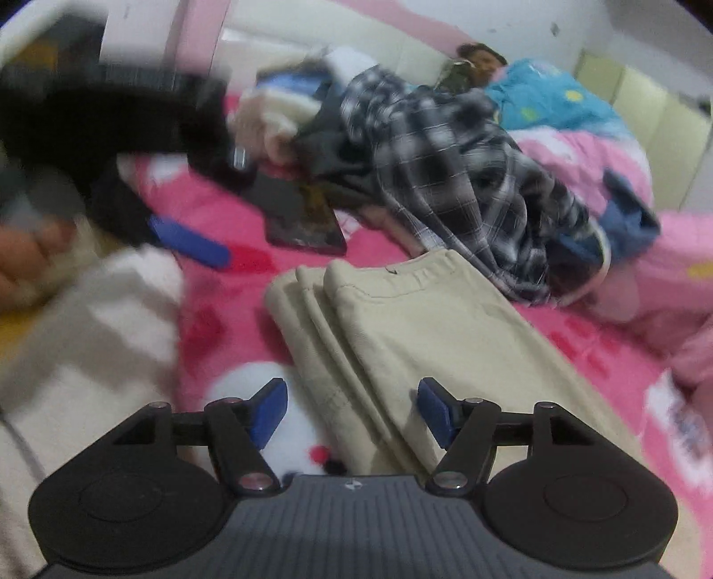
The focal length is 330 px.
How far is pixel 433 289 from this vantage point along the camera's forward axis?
248 millimetres

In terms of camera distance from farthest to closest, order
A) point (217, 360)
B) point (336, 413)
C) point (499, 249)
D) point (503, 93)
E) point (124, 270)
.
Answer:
point (503, 93) → point (499, 249) → point (124, 270) → point (217, 360) → point (336, 413)

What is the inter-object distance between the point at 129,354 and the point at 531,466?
0.243m

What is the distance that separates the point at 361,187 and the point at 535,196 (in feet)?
0.757

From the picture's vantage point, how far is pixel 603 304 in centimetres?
42.9

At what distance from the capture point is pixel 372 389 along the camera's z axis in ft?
0.514

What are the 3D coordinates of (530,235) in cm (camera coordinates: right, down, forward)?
(23.6, -9.3, 39.3)

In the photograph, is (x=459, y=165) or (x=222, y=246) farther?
(x=459, y=165)

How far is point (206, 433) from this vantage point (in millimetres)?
78

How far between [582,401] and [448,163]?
263 millimetres

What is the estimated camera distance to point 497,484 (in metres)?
0.052

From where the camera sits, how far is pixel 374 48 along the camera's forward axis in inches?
36.60

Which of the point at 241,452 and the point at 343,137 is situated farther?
the point at 343,137

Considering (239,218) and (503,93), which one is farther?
(503,93)

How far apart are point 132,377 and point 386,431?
0.175 metres

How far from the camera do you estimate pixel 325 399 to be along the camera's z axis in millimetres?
162

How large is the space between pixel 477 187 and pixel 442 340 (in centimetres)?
21.2

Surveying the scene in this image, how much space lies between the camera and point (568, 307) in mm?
458

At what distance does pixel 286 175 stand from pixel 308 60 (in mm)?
314

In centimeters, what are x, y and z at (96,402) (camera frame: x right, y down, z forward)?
(-16.9, 6.4, 16.3)

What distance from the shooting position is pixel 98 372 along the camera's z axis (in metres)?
0.176

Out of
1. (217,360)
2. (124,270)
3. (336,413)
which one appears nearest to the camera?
(336,413)

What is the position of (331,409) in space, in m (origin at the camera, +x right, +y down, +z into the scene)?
(-0.011, 0.051, 0.158)
